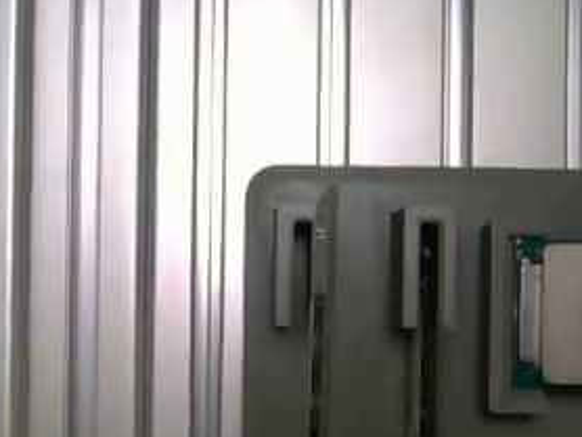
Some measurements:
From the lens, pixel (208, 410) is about 26.1 cm away.
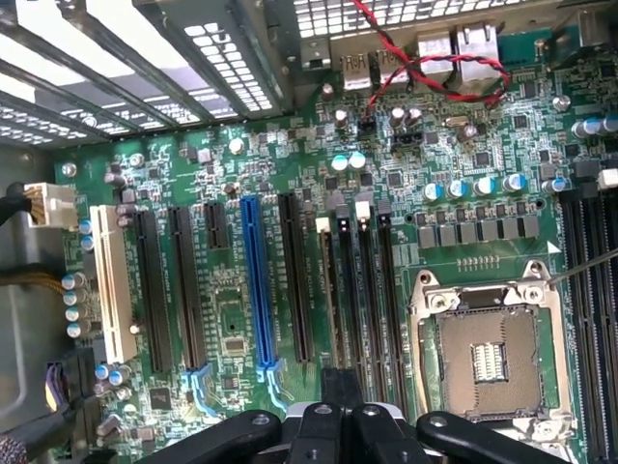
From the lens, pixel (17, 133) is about 19.0 cm away.
